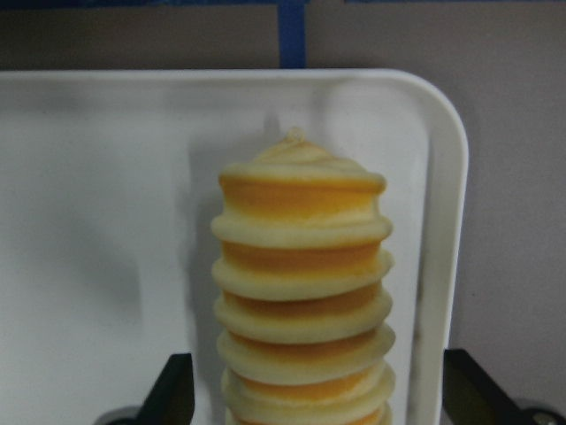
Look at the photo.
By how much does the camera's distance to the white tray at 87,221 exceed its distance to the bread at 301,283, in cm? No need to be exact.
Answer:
4
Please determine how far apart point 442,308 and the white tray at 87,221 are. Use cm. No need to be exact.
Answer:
15
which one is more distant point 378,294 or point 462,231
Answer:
point 462,231
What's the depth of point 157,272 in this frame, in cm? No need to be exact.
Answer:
17
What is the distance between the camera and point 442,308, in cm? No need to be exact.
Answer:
17
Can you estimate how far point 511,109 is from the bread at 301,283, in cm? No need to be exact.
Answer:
11
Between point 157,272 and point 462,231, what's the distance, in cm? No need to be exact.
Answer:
13
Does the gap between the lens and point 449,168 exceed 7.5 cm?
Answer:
yes
